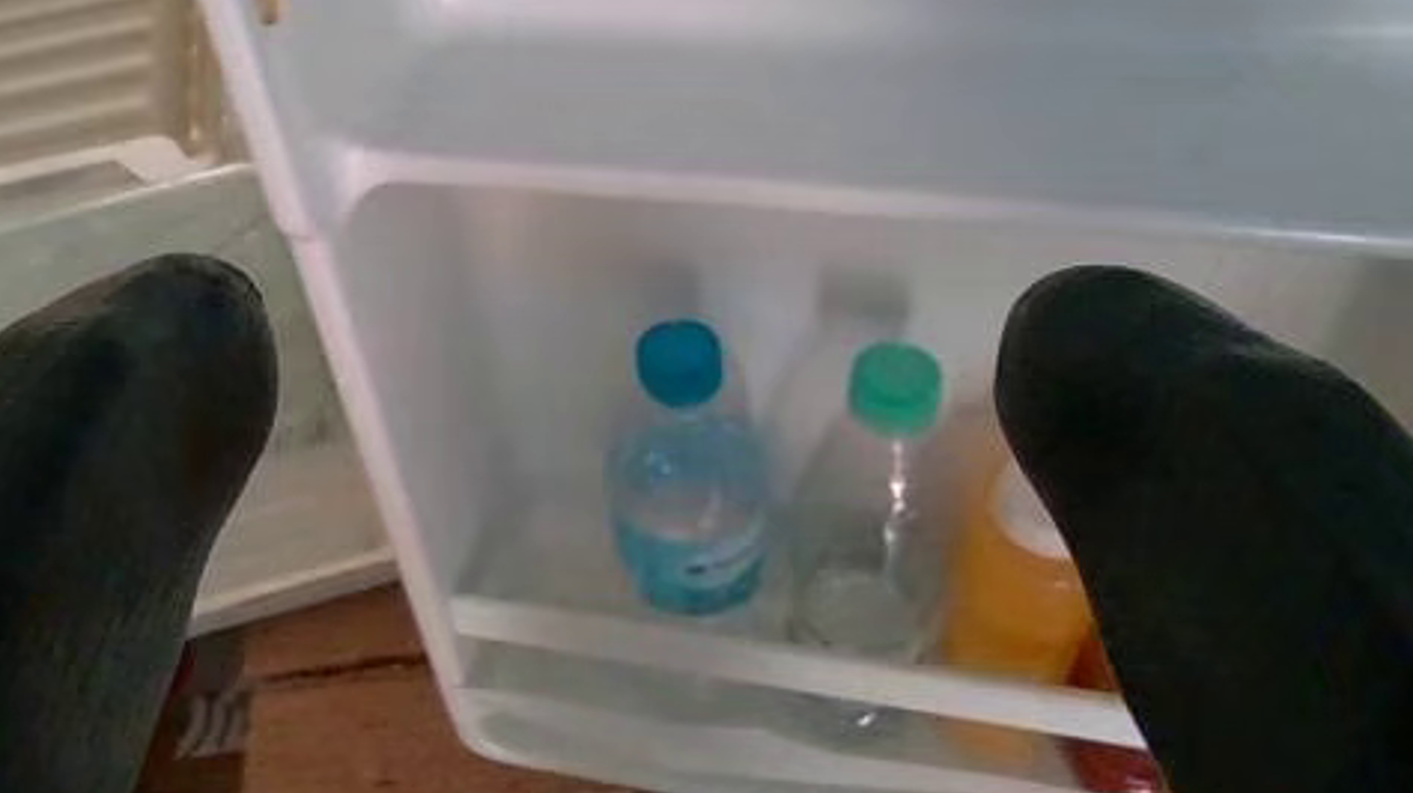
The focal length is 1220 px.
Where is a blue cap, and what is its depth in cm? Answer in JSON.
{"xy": [678, 356], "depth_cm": 41.6}
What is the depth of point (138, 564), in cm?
7.5
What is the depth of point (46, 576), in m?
0.064
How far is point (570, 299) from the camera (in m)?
0.437
